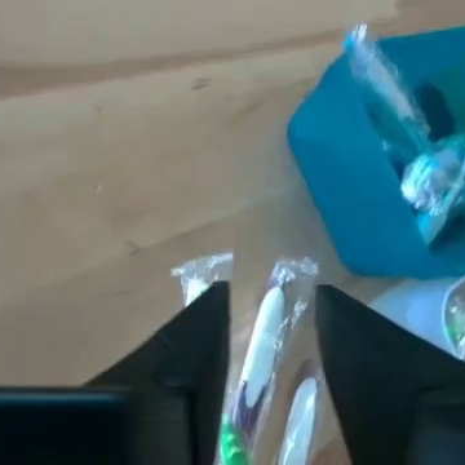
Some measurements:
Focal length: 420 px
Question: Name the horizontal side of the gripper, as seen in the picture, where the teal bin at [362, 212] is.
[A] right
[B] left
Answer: A

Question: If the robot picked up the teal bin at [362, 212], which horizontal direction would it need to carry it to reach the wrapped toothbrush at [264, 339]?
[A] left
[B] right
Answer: A

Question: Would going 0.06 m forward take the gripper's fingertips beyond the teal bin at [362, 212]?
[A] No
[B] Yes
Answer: A

